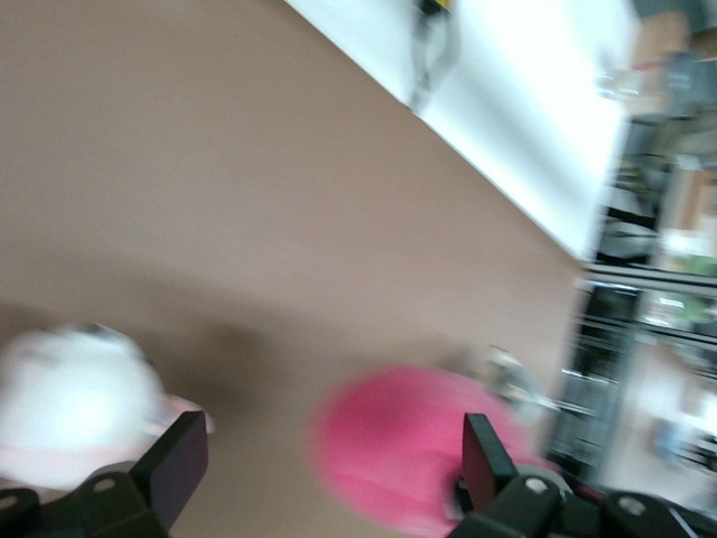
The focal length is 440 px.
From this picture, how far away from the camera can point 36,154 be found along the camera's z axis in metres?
0.369

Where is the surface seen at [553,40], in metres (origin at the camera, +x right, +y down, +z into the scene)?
(0.399, -0.484, 0.893)

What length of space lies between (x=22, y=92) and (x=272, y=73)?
9.56 inches

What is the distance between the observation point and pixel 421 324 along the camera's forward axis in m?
0.726

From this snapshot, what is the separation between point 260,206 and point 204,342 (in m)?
0.168

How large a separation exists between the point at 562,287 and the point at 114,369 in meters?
1.013

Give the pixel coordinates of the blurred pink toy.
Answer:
(403, 448)

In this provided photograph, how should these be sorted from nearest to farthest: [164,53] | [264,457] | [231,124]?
[164,53] < [231,124] < [264,457]

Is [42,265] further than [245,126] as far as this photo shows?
No

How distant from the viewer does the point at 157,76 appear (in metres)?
0.422

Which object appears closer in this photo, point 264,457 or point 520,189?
point 264,457

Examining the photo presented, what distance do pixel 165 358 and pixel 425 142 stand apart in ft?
1.580

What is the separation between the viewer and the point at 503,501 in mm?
99

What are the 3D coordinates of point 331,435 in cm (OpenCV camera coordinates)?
(-2.0, 10.7, 28.6)

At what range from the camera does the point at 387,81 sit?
615mm

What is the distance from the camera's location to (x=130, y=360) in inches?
12.43

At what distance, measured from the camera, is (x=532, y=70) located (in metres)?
0.859

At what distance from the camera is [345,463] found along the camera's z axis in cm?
26.7
